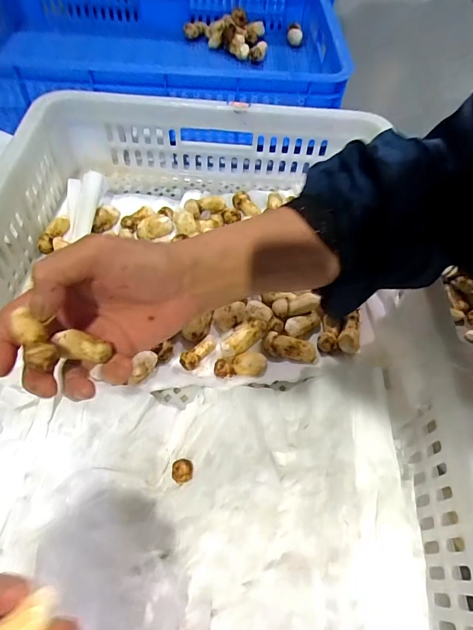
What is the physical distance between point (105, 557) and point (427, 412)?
0.265m

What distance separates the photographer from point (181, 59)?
730 millimetres

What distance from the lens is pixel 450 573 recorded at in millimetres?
268

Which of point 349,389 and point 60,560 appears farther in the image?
point 349,389

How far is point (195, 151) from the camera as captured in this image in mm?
506

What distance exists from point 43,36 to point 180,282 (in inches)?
28.22

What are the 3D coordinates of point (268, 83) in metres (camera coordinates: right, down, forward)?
(0.042, -0.297, 0.507)

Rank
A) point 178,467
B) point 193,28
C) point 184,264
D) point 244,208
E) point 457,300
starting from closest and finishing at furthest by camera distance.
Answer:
point 184,264 < point 178,467 < point 457,300 < point 244,208 < point 193,28

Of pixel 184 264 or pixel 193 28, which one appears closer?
pixel 184 264

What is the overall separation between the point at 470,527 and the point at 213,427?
0.192m

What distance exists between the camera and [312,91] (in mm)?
523

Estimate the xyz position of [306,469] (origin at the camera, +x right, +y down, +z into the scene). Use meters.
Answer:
(0.056, 0.125, 0.319)

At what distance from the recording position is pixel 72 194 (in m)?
0.465

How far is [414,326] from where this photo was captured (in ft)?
1.100

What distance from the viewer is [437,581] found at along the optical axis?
282 millimetres

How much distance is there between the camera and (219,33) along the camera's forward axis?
0.699 m

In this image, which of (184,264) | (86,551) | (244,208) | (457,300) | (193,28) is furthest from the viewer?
(193,28)

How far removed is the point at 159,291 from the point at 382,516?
0.815 feet

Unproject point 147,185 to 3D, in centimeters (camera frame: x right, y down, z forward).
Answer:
(-11.6, -17.0, 52.1)

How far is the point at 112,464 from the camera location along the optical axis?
32.8 cm

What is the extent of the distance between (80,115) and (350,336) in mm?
398

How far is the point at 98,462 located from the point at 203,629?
141 millimetres

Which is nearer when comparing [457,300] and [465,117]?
[465,117]
